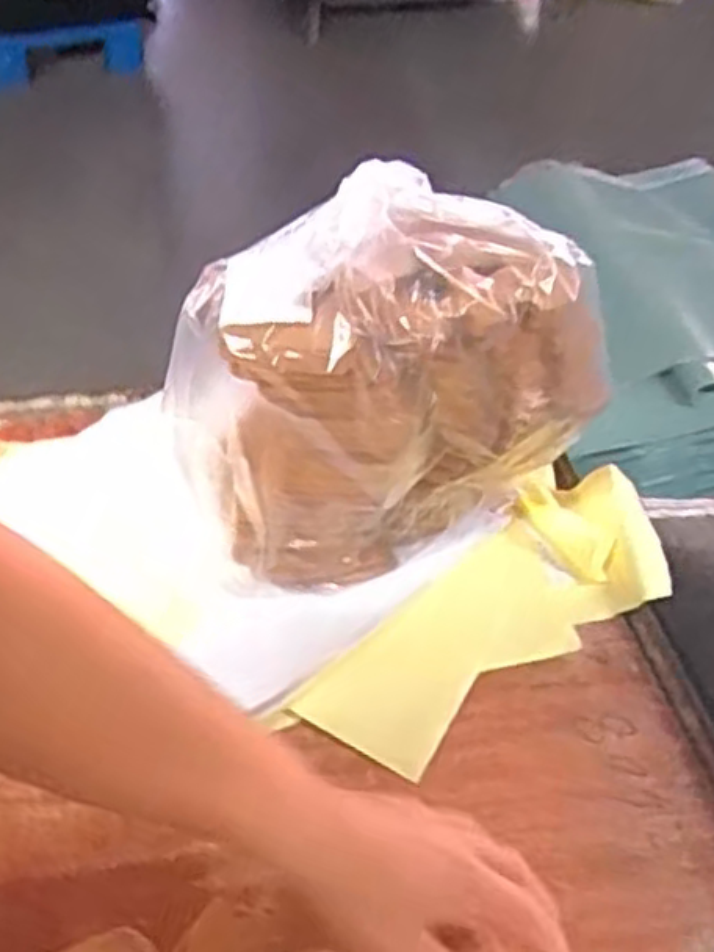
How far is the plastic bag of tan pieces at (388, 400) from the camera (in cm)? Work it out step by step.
Edges: (202, 499), (578, 245)
Actual size ≈ 28.2 cm
Apparent size = √((578 - 202)² + (499 - 245)²) = 454 px
Focal length ≈ 1000 px
Distance = focal length · actual size / apparent size = 1000 · 28.2 / 454 = 62.1 cm
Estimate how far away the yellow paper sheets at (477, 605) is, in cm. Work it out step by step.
Edges: (303, 721), (630, 481)
Actual size ≈ 26.9 cm
Apparent size = √((630 - 303)² + (721 - 481)²) = 406 px
Distance = focal length · actual size / apparent size = 1000 · 26.9 / 406 = 66.3 cm
